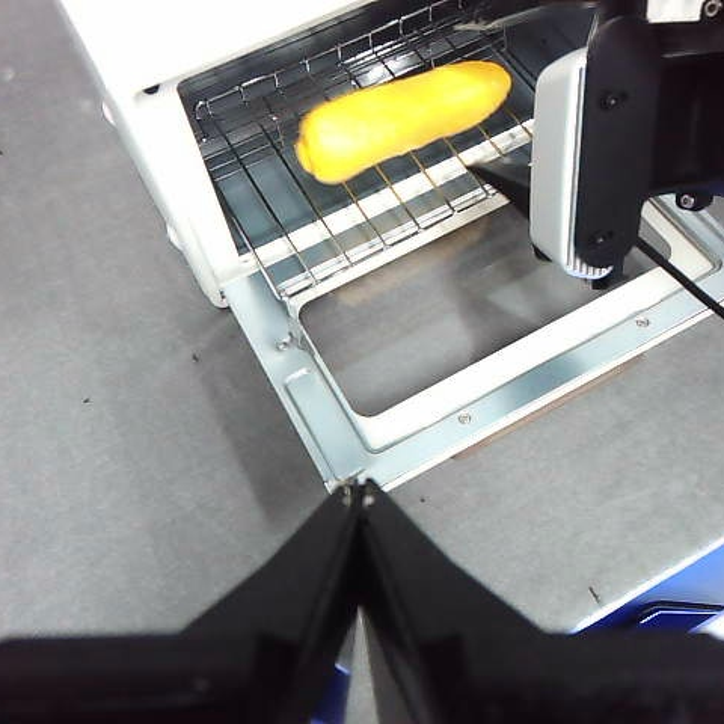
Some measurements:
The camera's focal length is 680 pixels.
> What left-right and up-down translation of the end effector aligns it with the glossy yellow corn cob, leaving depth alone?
0.5 inches to the right, 2.5 inches up.
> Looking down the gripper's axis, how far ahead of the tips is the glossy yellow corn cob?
11.6 inches.
